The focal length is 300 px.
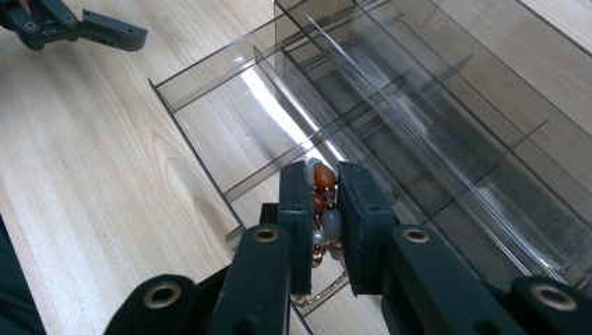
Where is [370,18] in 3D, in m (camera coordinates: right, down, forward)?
(0.063, -0.125, 0.254)

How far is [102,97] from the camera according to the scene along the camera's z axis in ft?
0.901

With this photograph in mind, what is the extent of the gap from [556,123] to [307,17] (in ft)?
0.612

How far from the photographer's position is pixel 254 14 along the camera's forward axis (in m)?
0.317

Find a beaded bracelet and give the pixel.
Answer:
(321, 183)

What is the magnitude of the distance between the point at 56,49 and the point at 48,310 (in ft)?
0.781

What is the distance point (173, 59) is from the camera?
293mm

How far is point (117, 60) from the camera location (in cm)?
29.0

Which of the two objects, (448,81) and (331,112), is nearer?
(331,112)

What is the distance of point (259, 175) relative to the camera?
24.7 cm

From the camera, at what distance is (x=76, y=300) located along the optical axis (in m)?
0.211

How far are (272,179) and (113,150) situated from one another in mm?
138

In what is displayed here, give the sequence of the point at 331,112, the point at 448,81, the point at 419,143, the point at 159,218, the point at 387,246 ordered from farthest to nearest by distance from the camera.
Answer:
the point at 448,81 → the point at 159,218 → the point at 331,112 → the point at 419,143 → the point at 387,246

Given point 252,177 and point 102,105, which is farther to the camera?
point 102,105

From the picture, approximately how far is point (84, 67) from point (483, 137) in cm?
36.5

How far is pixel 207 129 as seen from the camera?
26.5 centimetres

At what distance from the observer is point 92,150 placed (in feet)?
0.836

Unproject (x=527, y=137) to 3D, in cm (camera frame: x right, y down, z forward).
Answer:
(17.6, -2.3, 22.9)
